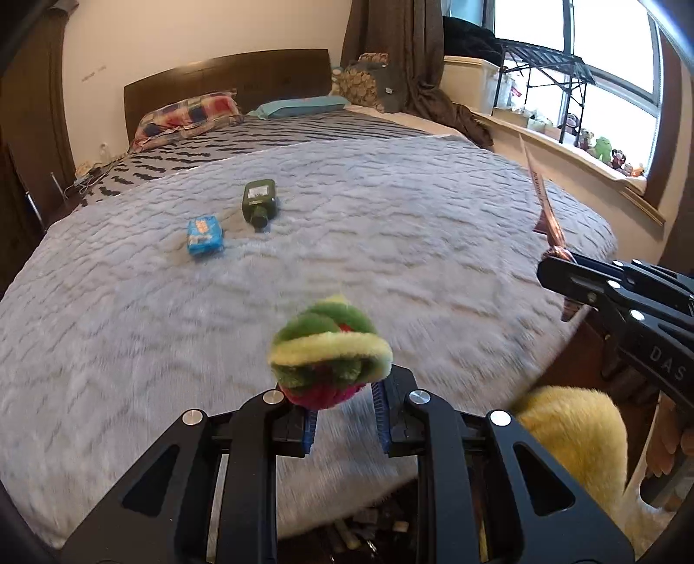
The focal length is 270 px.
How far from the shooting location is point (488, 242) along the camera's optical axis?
306mm

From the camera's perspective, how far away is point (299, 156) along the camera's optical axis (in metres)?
0.579

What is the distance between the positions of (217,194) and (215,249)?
20.0 cm

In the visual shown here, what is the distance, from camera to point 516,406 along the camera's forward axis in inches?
6.62

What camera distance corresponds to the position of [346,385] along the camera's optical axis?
0.219 feet

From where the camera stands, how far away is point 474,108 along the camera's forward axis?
1.078 meters

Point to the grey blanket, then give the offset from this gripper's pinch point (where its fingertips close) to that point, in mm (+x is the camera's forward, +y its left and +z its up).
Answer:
(390, 226), offset (199, -54, 102)

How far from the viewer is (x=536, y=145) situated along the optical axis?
82.9 centimetres

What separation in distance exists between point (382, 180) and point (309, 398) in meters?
0.446

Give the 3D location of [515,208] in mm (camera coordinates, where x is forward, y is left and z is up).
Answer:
(413, -311, 133)

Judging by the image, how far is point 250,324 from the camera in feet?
0.704

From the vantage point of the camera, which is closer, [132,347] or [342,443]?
[342,443]

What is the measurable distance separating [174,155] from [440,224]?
1.064 m

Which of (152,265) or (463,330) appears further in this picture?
(152,265)

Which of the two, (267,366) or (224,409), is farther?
(267,366)

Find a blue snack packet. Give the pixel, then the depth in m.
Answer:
[204,234], 0.299 m

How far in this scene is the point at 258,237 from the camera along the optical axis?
31.6 cm

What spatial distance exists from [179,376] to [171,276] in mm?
139

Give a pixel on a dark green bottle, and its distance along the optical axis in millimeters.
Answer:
(260,201), 327 millimeters

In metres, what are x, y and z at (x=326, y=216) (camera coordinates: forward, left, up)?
(0.351, 0.028, 0.085)
